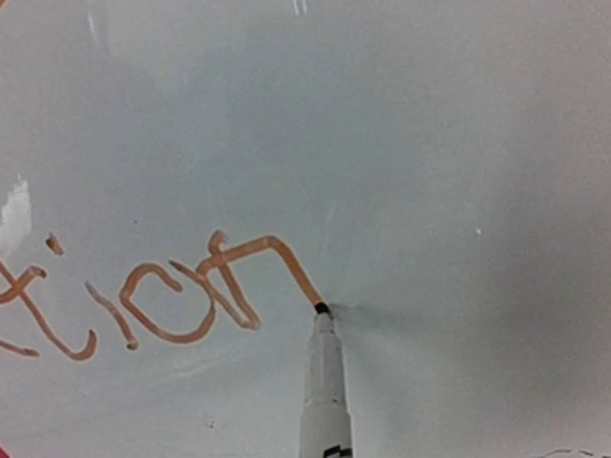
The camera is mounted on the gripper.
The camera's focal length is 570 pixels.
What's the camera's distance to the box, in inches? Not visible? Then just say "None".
None
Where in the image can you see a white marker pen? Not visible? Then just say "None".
<325, 434>
